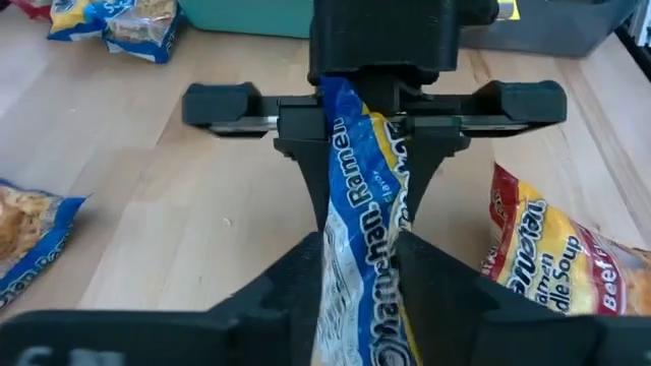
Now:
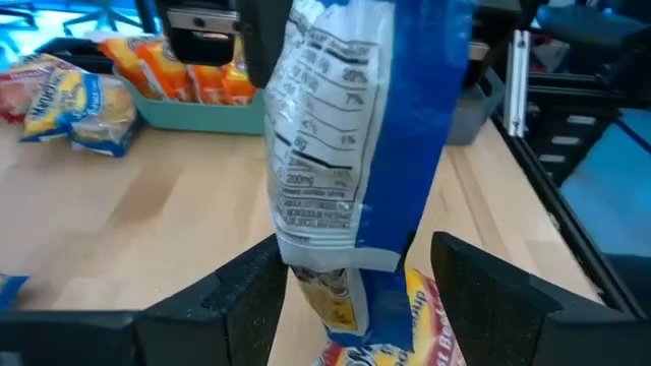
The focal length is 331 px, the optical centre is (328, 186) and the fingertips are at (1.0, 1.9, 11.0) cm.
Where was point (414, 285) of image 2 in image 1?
[563, 229]
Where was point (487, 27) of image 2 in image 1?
out of view
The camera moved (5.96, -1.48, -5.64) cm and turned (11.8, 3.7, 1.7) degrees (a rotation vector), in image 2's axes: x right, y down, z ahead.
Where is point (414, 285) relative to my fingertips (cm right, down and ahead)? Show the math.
Match in image 1: (563, 229)
Lens distortion: small
Corrected for the turn = (563, 229) rotated by (-11.8, -3.7, -1.7) degrees = (544, 291)
Shift in x = 544 − 414 = 130 px
Pixels from centre = 544 − 328 = 216 px
Depth = (focal length × move right − pixels from centre × move ahead) ÷ shift = (331 × 5.96 − 216 × (-5.64)) ÷ 130 = (1972.76 − (-1218.24)) ÷ 130 = 3191 ÷ 130 = 24.5 cm
Right of the camera = (x − centre x) × depth ÷ focal length = (414 − 328) × 24.5 ÷ 331 = 6.4 cm
Down from the camera = (y − centre y) × depth ÷ focal length = (285 − 186) × 24.5 ÷ 331 = 7.3 cm
From the fingertips = (right, down, depth) − fingertips = (6.4, 7.3, 24.5) − (1.0, 1.9, 11.0) = (5.4, 5.4, 13.5) cm
Between the fingers? no
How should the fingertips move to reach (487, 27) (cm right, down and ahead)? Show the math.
Match in image 1: out of view, so can't triangulate
Depth by eye ≈ 17.8 cm
Right of the camera ≈ 8.7 cm
Down from the camera ≈ -8.6 cm
From the fingertips = (right, down, depth) − fingertips = (8.7, -8.6, 17.8) − (1.0, 1.9, 11.0) = (7.7, -10.5, 6.8) cm
Between the fingers? no
